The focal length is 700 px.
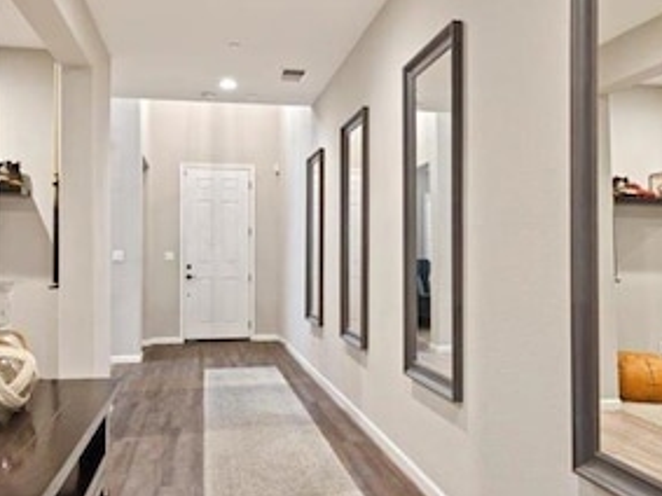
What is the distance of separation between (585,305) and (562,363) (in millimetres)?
243

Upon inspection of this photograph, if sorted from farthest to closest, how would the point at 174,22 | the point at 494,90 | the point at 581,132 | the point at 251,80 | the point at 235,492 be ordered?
the point at 251,80 → the point at 174,22 → the point at 235,492 → the point at 494,90 → the point at 581,132

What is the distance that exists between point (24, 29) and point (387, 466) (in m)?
3.86

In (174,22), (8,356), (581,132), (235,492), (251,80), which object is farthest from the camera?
(251,80)

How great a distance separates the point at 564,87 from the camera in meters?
2.15

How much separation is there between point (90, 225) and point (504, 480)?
331 cm

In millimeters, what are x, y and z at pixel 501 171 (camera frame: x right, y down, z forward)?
(634, -282, 2612)

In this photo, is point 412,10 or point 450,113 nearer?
point 450,113

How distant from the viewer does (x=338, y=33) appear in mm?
4889

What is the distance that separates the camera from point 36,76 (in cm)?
543

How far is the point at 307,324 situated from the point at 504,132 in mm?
4848

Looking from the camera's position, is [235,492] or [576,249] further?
[235,492]

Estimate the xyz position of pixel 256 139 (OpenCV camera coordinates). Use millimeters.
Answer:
(-1044, -1519, 9849)

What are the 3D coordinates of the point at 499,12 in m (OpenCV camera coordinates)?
(0.63, -0.88, 2.64)

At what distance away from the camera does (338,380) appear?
5679 millimetres

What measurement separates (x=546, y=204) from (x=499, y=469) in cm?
102

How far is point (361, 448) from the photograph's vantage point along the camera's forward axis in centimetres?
432

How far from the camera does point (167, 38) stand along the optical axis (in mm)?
5012

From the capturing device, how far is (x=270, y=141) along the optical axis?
990cm

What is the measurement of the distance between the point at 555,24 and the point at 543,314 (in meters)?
0.92

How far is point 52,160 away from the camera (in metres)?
5.24

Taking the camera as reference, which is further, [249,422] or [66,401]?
[249,422]

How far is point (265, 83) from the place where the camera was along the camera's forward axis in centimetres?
630
